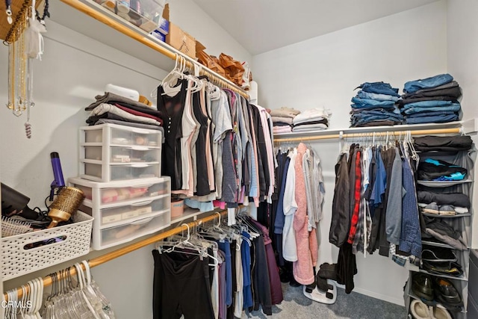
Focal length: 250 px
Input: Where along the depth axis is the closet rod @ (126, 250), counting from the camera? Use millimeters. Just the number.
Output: 1190
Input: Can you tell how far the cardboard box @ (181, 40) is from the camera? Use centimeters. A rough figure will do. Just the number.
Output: 148
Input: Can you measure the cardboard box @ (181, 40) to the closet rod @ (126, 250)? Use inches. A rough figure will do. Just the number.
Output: 48
